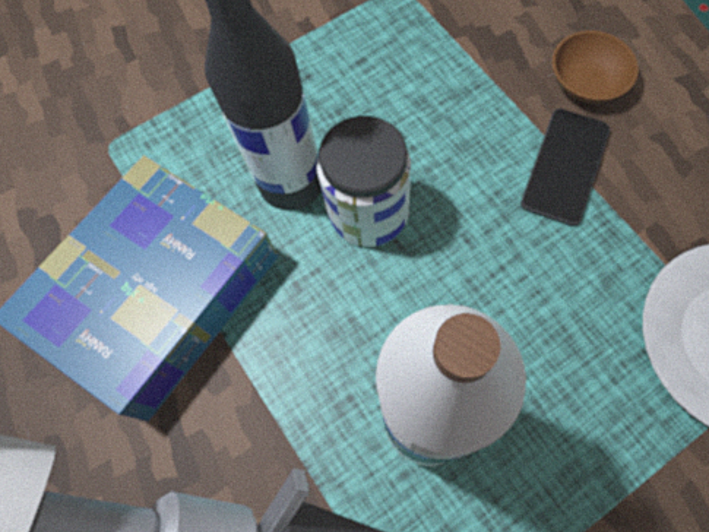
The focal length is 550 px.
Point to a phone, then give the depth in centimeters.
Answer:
(565, 167), 61.6 centimeters

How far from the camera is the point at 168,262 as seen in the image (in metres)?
0.55

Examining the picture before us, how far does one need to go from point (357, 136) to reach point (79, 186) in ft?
1.15

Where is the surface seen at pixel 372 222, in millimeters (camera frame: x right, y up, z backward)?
(18, 42, -547)

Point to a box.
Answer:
(139,290)

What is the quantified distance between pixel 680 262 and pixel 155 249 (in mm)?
537

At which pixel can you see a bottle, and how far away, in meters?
(256, 84), 0.446 meters

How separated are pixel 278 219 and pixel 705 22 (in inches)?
56.81

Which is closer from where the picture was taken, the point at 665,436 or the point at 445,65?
the point at 665,436

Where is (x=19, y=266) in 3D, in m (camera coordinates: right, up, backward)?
(-0.363, -0.002, -0.626)

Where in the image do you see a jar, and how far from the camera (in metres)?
(366, 179), 0.499 metres

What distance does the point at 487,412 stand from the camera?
281 millimetres

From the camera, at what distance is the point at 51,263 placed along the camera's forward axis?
554mm

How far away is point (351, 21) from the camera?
0.72 m

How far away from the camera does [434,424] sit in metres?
0.29

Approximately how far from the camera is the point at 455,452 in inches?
11.79

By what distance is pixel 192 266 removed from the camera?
0.54 meters

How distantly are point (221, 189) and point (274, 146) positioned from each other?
0.505ft

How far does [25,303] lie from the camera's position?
54.1 centimetres
